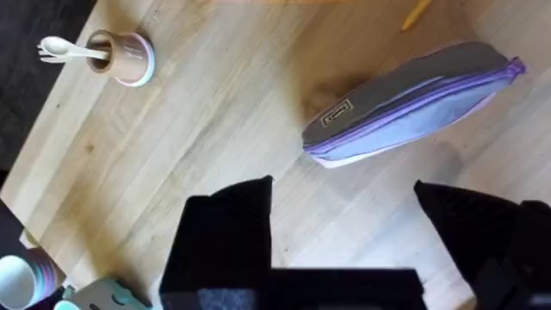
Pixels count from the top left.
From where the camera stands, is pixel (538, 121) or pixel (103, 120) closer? Pixel (538, 121), I think.
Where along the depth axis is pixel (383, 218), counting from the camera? That's 414 millimeters.
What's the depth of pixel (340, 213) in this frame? It's about 431 millimeters away.
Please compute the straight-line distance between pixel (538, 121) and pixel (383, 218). Estimated: 201 millimeters.
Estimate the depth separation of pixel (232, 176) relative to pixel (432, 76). Approximately 174 millimeters.
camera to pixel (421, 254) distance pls I'd say 406 millimeters.
